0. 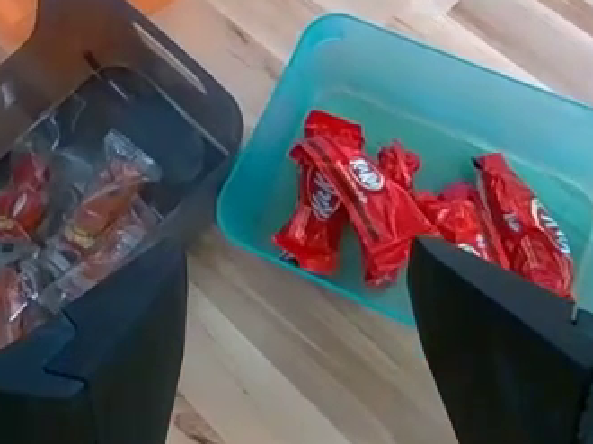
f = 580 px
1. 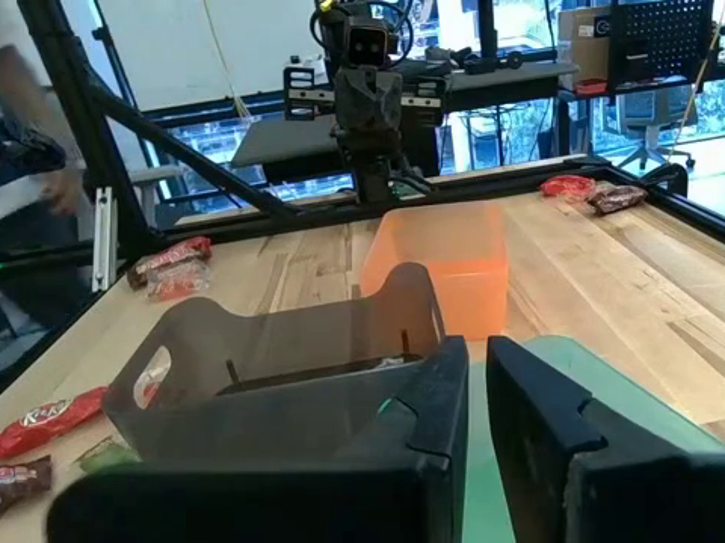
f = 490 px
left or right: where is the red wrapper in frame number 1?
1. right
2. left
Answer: 2.
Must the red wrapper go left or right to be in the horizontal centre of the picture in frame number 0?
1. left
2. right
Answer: 1.
